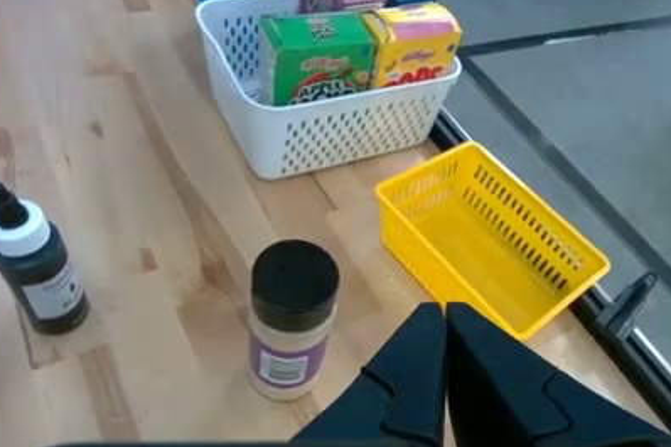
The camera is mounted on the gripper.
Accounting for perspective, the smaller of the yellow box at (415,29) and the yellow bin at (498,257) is the yellow box.
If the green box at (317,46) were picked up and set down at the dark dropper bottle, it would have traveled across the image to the left.
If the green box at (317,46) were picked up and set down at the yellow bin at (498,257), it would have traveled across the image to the right.
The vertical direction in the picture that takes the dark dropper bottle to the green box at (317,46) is up.
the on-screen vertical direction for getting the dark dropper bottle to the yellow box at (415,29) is up
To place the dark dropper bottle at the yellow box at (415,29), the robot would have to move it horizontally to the right in the image.
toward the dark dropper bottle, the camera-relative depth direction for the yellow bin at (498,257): closer
